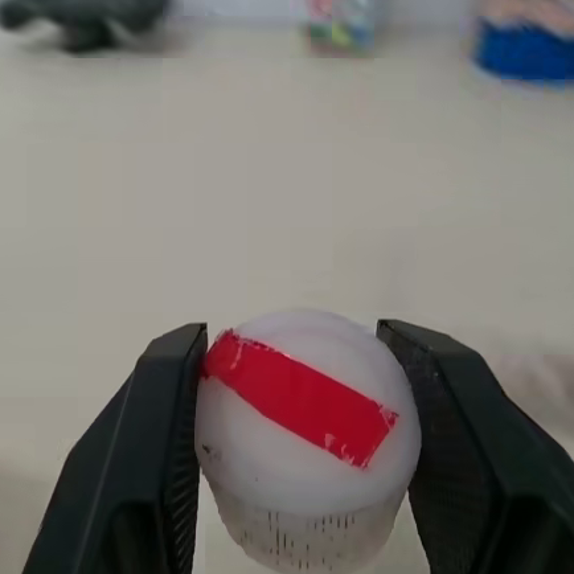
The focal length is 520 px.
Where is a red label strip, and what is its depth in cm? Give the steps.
Pixel: (322, 410)
Endpoints: (210, 350), (380, 442)
Apparent size = √((380 − 210)² + (442 − 350)²) = 193 px
Real size ≈ 2.8 cm
Depth = focal length × real size / apparent size = 520 × 2.8 / 193 = 7.5 cm
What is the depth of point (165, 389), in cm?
7.2
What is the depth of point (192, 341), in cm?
8.5
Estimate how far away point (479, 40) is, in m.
0.523
